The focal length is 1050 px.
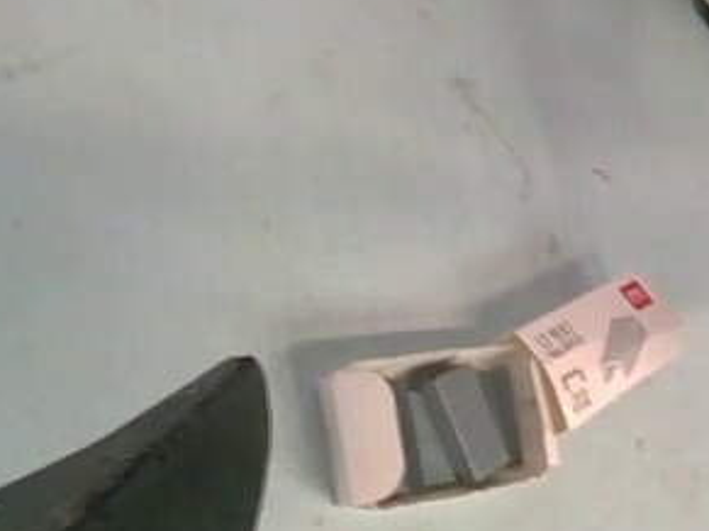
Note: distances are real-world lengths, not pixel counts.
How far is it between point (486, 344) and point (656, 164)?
0.109m

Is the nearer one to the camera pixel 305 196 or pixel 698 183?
pixel 305 196

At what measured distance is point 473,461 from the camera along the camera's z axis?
0.245 m

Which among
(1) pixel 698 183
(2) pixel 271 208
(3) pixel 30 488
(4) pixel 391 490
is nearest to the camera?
(3) pixel 30 488

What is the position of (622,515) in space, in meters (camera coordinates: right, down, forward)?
(0.075, 0.070, 0.285)

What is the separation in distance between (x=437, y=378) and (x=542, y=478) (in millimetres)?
46

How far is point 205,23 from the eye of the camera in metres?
0.255

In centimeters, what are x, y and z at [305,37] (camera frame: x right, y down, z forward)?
(-1.1, -5.8, 27.1)

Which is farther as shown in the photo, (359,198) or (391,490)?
(359,198)

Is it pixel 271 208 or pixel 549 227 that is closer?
pixel 271 208

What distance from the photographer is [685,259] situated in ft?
1.102

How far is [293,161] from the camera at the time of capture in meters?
0.258

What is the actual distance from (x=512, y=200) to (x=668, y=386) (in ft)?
0.252

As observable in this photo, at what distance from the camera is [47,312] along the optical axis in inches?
8.44

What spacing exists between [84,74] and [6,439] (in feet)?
0.259

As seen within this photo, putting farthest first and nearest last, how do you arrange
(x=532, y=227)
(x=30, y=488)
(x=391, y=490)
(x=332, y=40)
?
(x=532, y=227) → (x=332, y=40) → (x=391, y=490) → (x=30, y=488)

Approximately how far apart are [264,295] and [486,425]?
61 millimetres

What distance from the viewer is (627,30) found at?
353mm

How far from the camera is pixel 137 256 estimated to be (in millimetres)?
228

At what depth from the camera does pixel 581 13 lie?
1.120ft

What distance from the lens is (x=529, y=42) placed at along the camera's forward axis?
1.054 ft

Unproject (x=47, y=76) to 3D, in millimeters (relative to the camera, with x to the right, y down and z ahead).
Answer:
(-62, -39, 228)
